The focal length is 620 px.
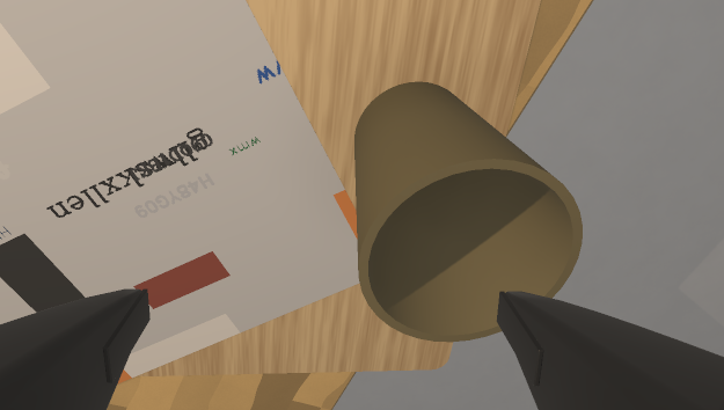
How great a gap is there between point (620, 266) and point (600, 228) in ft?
0.375

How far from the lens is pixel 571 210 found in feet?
0.598

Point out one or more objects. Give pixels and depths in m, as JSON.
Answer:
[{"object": "cup", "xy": [453, 218], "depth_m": 0.244}]

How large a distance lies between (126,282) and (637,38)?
0.927 m

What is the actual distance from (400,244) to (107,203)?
0.404ft

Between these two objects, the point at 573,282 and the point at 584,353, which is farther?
the point at 573,282

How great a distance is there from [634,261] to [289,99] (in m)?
1.145

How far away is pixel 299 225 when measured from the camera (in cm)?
27.1

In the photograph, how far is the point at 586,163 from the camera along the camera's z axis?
1091mm

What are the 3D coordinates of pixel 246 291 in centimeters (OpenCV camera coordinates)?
(-5.5, 4.1, 28.7)

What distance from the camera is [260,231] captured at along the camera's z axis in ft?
0.885

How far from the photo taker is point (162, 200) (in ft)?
0.836

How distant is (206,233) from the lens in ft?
0.874

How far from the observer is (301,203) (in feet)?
0.871

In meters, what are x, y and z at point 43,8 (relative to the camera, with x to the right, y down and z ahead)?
(-0.110, -0.068, 0.209)

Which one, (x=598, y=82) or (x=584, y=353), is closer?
(x=584, y=353)

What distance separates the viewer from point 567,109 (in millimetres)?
1028
